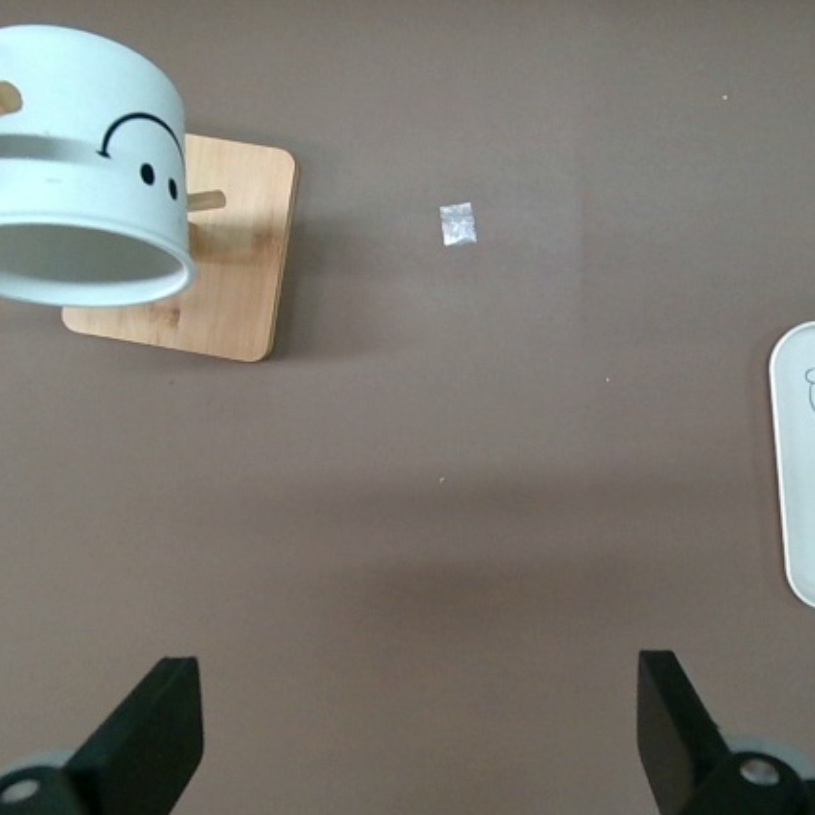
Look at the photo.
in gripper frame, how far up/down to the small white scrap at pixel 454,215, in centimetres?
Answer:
Up: 16 centimetres.
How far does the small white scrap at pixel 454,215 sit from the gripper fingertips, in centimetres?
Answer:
Approximately 43 centimetres.
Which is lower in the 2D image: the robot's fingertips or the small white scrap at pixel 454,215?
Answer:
The robot's fingertips.
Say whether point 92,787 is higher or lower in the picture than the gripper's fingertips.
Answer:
Lower.
